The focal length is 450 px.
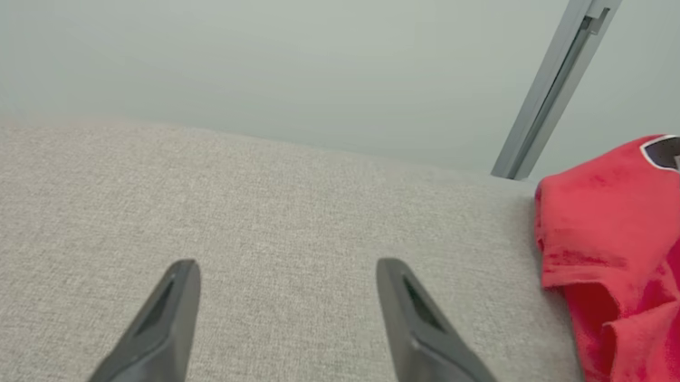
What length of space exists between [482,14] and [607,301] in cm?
48.5

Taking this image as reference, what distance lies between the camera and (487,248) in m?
0.301

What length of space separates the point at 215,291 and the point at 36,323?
8.0 cm

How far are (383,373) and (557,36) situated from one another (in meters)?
0.590

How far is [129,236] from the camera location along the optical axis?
0.801 ft

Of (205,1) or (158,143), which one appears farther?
(205,1)

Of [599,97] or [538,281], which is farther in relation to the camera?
[599,97]

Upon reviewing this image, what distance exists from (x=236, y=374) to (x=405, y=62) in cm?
54.6

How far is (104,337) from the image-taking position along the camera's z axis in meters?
0.184

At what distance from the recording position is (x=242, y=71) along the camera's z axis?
2.111 feet

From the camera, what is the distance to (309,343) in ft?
0.664

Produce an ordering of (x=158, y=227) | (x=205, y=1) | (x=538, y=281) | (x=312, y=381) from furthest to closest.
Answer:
(x=205, y=1), (x=538, y=281), (x=158, y=227), (x=312, y=381)

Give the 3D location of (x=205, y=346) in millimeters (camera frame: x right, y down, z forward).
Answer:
(-59, 69, 191)

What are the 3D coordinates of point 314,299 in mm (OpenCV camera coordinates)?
(-13, 56, 227)

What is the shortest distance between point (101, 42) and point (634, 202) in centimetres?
64.5

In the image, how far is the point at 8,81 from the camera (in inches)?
25.06

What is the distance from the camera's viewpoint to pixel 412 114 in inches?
27.03

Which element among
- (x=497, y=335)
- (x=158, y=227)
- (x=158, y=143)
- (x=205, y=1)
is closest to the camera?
(x=497, y=335)

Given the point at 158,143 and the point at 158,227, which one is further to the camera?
the point at 158,143

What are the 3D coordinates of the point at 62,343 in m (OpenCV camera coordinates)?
(-0.118, 0.065, 0.178)

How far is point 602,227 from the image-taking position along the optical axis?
0.266 metres

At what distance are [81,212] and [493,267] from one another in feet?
0.826

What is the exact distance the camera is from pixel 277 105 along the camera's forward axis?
674 mm
